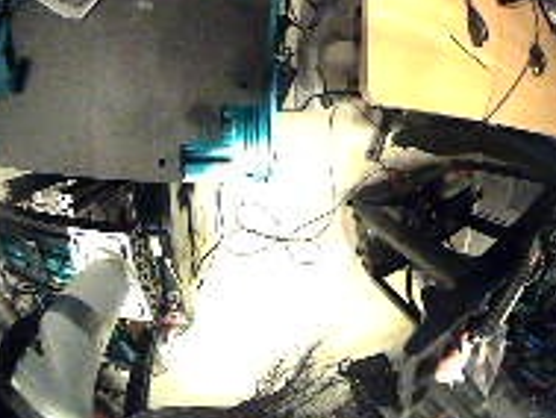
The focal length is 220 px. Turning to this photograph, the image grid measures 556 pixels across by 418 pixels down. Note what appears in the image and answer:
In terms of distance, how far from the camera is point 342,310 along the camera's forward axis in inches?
59.50

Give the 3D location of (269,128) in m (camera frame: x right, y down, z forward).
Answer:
(-0.013, -0.096, 0.257)

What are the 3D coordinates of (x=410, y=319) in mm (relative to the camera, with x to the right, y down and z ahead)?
(517, 497, 800)

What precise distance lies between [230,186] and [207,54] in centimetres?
89.1

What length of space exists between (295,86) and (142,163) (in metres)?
0.904

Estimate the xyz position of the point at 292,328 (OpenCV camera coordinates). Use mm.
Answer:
(72, 828, 1489)

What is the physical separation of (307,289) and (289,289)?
113 mm

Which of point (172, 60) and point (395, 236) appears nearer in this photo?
point (172, 60)

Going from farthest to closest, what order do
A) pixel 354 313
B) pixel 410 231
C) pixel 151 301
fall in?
1. pixel 354 313
2. pixel 410 231
3. pixel 151 301

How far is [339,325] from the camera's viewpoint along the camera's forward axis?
1.559 m

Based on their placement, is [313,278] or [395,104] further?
[313,278]

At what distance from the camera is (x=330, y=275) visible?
1381mm

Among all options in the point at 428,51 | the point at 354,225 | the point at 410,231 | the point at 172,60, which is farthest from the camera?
the point at 354,225

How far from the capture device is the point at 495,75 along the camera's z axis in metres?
0.276

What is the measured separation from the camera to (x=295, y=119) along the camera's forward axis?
3.343ft

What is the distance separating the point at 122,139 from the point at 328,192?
104.4cm

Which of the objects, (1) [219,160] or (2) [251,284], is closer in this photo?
(1) [219,160]

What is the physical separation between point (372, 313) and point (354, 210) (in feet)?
3.498

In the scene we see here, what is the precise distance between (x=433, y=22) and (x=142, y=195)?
0.927 metres

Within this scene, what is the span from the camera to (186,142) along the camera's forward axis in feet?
0.795

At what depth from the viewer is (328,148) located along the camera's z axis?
1.092m

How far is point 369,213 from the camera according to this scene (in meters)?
0.888

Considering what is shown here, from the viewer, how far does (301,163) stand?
43.14 inches
